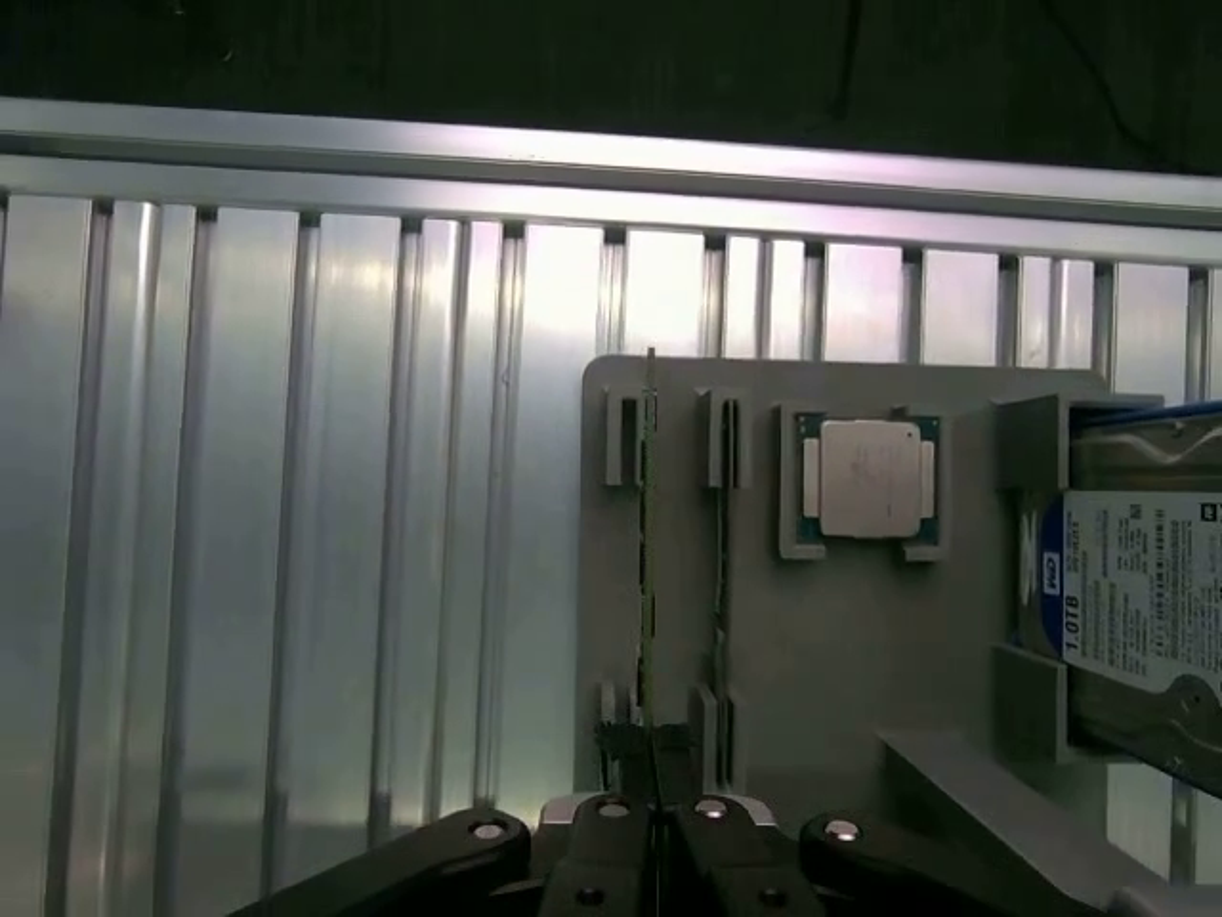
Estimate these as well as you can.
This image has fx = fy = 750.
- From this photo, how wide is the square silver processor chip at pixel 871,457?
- roughly 0.038 meters
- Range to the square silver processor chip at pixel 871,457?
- Maybe 0.275 meters.
